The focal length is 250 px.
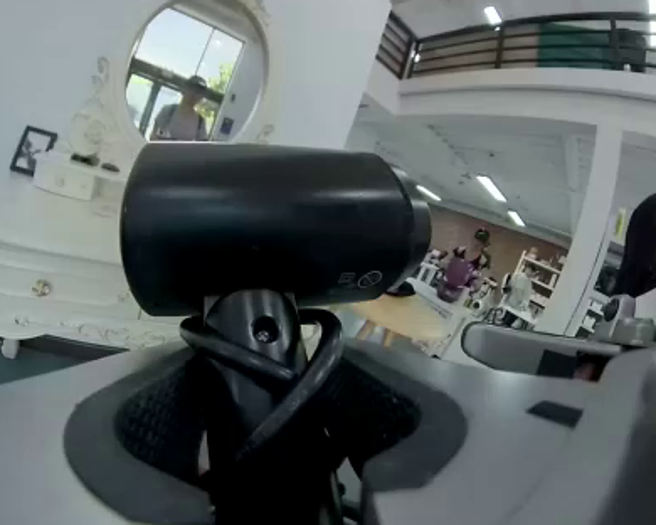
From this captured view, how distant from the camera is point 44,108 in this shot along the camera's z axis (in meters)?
0.352

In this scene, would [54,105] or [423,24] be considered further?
[423,24]

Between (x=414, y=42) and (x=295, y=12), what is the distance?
3.627 meters

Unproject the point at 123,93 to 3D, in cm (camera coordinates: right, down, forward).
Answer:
(-57.6, -48.5, 47.5)

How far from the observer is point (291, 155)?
0.099 m

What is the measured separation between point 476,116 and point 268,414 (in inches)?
144.80

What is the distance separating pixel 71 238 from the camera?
331 millimetres

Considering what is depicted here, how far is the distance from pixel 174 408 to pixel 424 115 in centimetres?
389.0

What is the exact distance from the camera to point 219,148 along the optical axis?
8.9cm

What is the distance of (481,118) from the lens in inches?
106.79

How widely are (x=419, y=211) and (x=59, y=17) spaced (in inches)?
40.69

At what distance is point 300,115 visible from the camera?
34.53 inches

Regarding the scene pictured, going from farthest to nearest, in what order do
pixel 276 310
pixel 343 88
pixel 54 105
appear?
pixel 343 88, pixel 54 105, pixel 276 310

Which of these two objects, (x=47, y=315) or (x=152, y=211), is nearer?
(x=152, y=211)

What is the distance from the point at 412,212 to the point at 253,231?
0.233 feet

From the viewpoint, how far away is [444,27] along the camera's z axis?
9.038ft

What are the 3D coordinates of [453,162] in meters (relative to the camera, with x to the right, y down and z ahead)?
(2.456, -1.793, 4.572)

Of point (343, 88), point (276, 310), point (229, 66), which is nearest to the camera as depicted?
point (276, 310)

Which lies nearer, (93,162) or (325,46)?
(93,162)

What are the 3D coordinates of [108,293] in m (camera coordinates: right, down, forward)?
(-0.411, 0.079, 0.377)

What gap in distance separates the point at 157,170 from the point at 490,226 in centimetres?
753.0

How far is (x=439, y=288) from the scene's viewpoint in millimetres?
2898

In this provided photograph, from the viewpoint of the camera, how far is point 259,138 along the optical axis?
79.7 centimetres
